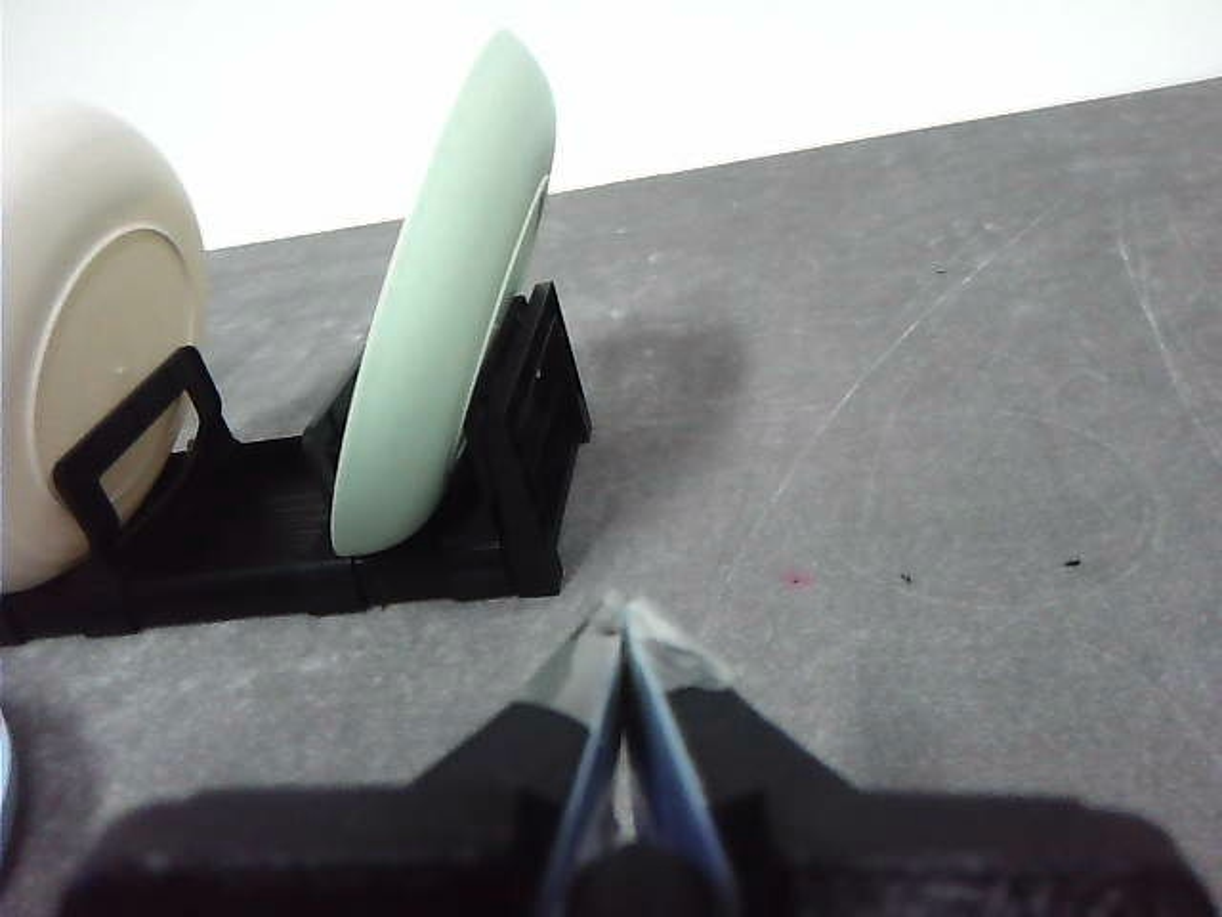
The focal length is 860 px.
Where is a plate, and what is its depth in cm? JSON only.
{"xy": [464, 243], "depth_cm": 24.0}
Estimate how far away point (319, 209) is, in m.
0.803
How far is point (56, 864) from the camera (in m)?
0.266
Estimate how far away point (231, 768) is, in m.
0.287
